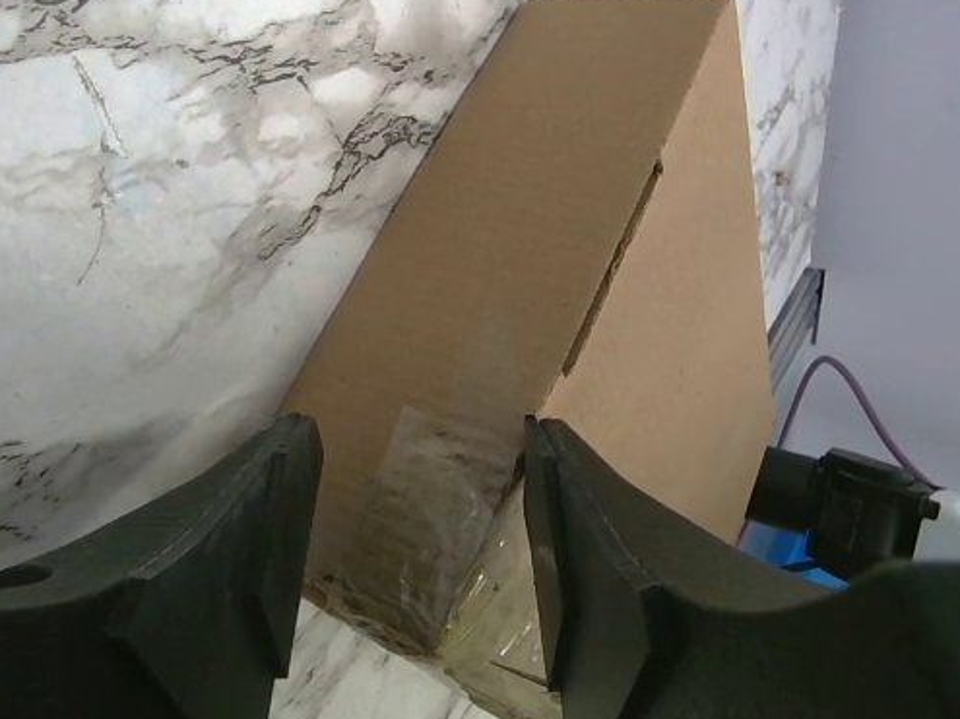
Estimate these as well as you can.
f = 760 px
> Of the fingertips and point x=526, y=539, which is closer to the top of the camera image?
the fingertips
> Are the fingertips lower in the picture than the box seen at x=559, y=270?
yes
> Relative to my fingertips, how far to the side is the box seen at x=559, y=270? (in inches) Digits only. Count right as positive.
1.2
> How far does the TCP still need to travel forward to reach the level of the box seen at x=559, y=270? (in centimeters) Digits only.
4.0
